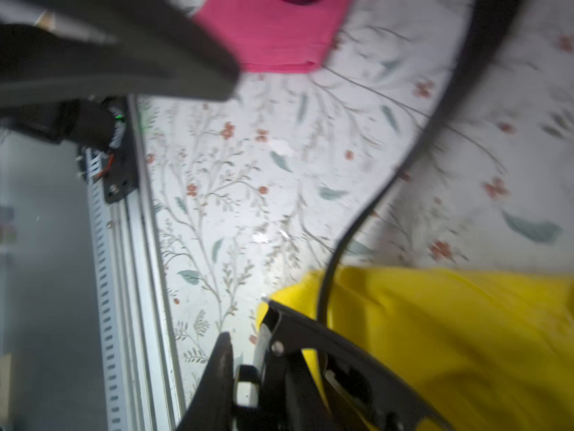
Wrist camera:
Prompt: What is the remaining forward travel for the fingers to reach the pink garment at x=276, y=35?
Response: 9.4in

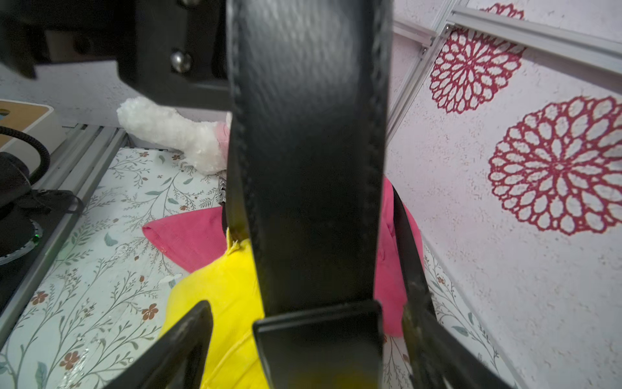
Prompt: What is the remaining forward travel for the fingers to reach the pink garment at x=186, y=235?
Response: 9.4in

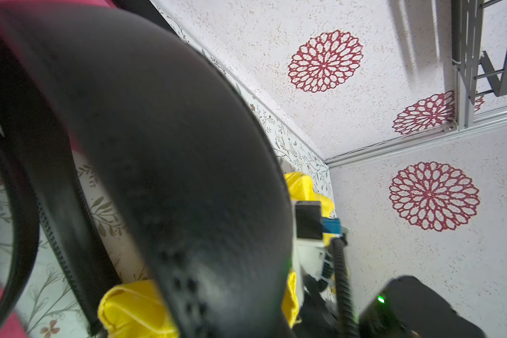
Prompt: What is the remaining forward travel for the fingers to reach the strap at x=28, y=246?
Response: 2.3in

